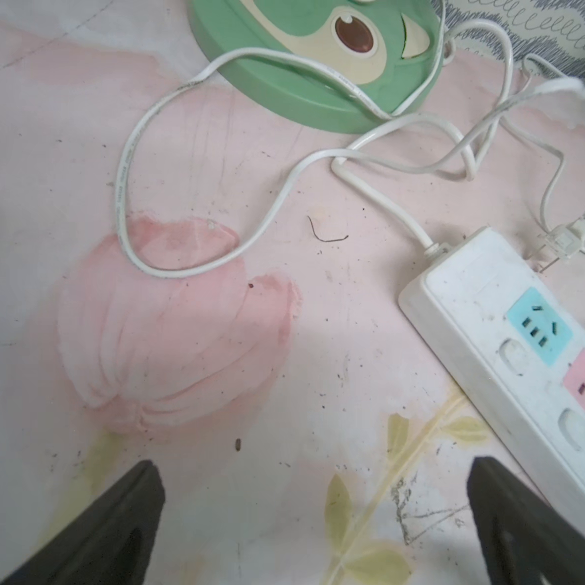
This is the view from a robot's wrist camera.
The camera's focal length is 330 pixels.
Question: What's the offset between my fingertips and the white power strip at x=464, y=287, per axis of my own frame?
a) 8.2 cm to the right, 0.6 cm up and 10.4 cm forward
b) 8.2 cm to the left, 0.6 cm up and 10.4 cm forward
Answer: a)

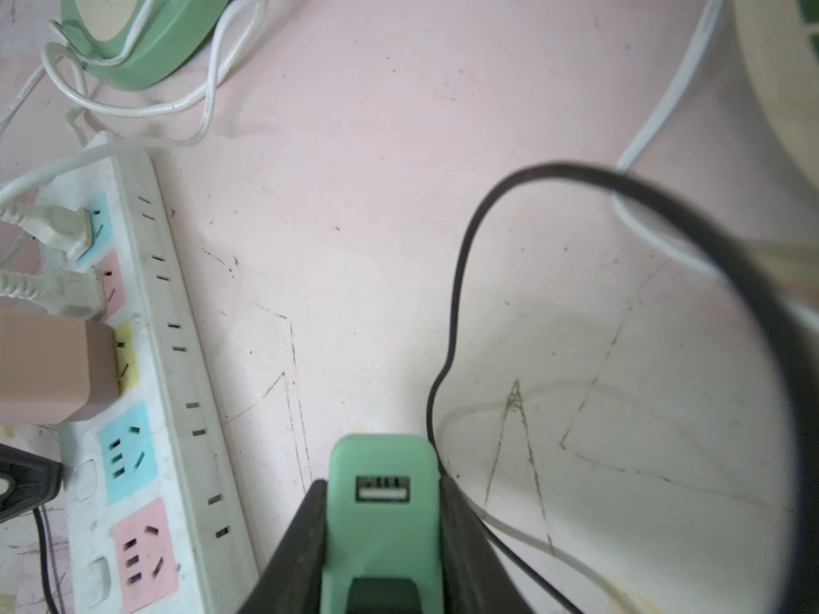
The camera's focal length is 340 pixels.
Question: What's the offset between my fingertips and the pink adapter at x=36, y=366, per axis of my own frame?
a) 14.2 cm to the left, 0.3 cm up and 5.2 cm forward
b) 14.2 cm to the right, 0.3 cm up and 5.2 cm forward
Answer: a)

